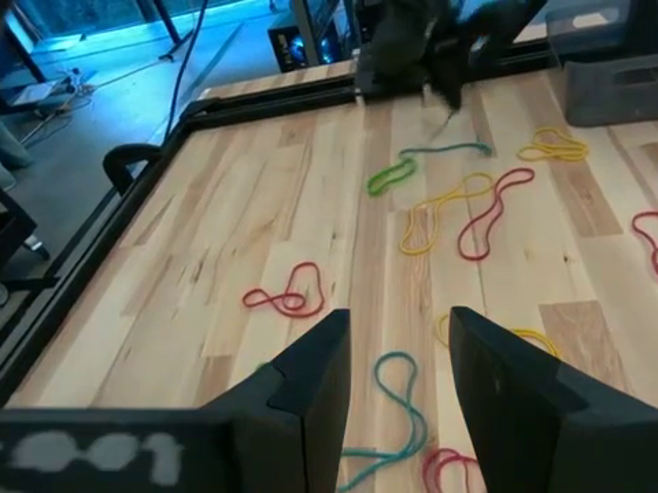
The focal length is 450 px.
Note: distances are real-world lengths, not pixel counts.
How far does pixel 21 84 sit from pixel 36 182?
5.733 feet

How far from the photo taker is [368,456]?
0.305 metres

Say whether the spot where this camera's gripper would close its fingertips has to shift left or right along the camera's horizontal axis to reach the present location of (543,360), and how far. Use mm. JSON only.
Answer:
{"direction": "right", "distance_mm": 18}

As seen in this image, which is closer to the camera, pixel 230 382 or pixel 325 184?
pixel 230 382

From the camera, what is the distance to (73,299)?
52.5 cm

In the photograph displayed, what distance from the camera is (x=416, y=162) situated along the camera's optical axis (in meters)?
0.553

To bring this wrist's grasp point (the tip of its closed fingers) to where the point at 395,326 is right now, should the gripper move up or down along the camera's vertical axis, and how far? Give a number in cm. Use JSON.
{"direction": "down", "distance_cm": 4.9}

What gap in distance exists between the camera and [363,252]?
45.8 centimetres

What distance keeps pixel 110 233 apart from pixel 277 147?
25.8 cm

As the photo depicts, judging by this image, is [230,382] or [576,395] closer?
[576,395]

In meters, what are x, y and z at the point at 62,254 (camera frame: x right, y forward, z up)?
(-1.291, 2.252, -0.037)

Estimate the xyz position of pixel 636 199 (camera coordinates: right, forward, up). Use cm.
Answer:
(29.9, 40.8, 4.6)

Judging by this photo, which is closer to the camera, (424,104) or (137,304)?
(137,304)

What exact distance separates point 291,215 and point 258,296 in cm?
12.7

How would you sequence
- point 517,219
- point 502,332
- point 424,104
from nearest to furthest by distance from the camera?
1. point 502,332
2. point 517,219
3. point 424,104

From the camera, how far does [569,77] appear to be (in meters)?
0.485

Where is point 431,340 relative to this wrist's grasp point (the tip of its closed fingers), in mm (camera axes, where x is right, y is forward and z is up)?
(66, 251, -57)

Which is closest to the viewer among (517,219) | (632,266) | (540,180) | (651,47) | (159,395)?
(632,266)

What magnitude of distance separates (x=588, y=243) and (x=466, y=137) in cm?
23.3

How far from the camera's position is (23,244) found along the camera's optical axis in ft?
7.492

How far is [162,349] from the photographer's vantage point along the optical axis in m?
0.434

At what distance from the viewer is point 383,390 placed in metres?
0.338

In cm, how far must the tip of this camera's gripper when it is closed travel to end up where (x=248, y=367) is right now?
30.7

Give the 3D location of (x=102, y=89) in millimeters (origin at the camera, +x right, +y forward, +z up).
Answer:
(-2011, 4110, 1398)

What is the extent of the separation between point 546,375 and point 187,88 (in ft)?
12.111

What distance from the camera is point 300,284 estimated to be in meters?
0.449

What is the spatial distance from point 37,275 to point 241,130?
6.458 feet
